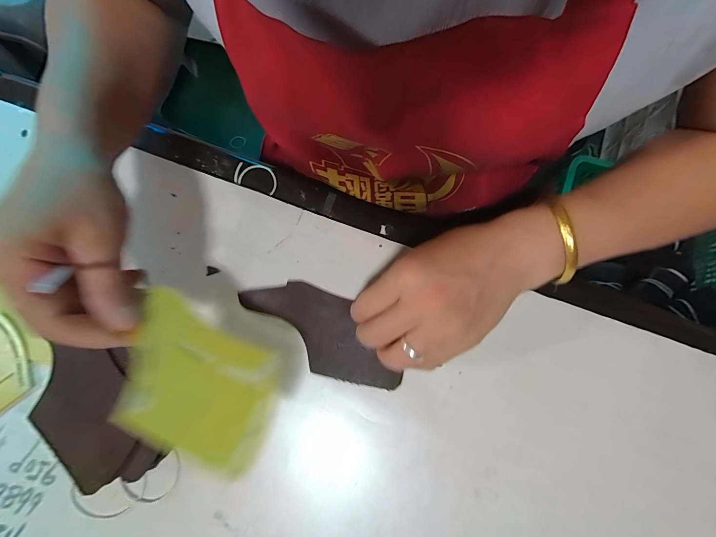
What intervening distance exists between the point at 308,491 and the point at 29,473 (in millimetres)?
228

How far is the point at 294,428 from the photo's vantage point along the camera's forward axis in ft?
0.828

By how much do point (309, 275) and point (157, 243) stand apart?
14.2 centimetres

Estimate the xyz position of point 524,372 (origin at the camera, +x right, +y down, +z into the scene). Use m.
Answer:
(0.138, 0.086, 0.259)

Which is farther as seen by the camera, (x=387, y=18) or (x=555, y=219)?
(x=555, y=219)

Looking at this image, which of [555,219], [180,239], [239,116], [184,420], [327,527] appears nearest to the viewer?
[184,420]

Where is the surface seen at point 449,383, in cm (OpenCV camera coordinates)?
(7.6, 9.5, 25.8)

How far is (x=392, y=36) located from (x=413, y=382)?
0.772 ft

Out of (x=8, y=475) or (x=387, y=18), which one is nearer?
(x=387, y=18)

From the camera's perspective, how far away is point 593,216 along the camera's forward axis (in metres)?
0.216

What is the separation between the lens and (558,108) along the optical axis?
0.160 meters

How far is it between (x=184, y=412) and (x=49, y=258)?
0.365ft

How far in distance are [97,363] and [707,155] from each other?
0.441 meters

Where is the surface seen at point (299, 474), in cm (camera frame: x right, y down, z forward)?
(-4.6, 16.4, 24.8)

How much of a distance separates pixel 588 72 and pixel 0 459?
48.3cm

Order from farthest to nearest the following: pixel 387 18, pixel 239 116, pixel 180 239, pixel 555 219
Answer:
pixel 239 116 > pixel 180 239 > pixel 555 219 > pixel 387 18

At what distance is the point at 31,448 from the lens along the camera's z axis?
25.8 centimetres

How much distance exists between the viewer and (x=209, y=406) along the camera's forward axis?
0.613ft

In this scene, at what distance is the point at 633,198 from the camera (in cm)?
20.7

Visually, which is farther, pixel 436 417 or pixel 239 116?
pixel 239 116

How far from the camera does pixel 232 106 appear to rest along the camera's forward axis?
3.675 ft

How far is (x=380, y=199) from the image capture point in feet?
0.952

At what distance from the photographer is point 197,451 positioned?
0.175m
